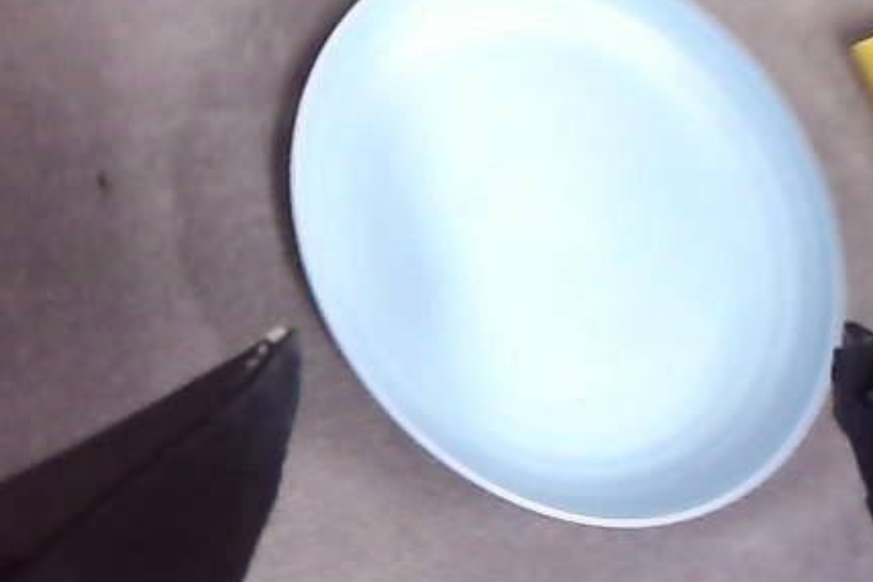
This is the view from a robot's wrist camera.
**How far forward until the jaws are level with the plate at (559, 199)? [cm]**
Roughly 18.9 cm.

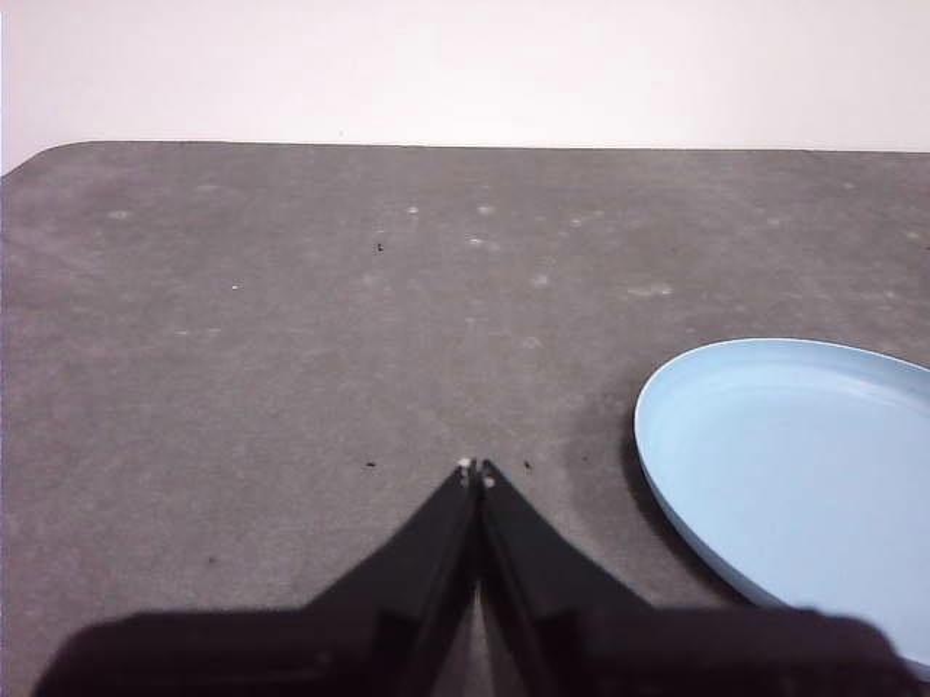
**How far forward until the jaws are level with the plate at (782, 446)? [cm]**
Roughly 17.2 cm.

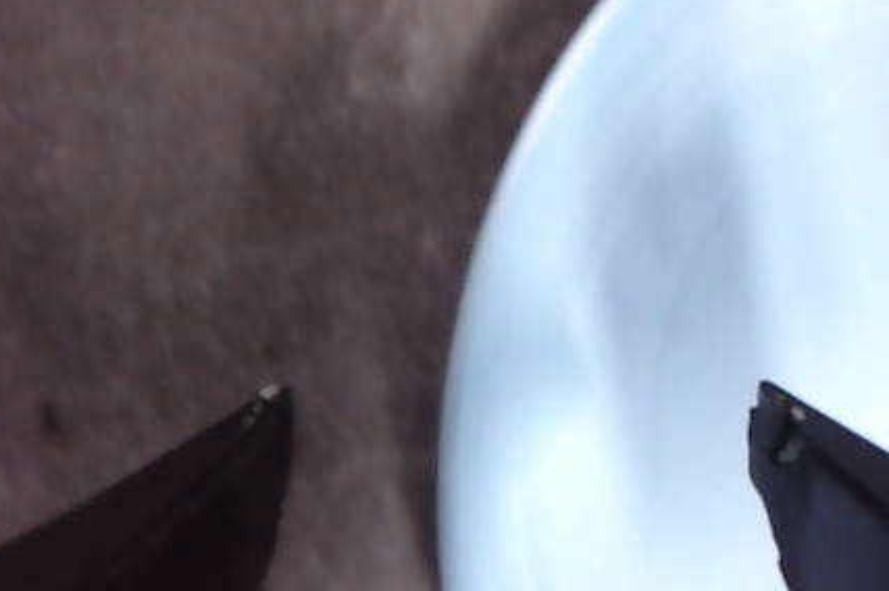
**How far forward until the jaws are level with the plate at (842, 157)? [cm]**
Roughly 4.8 cm.

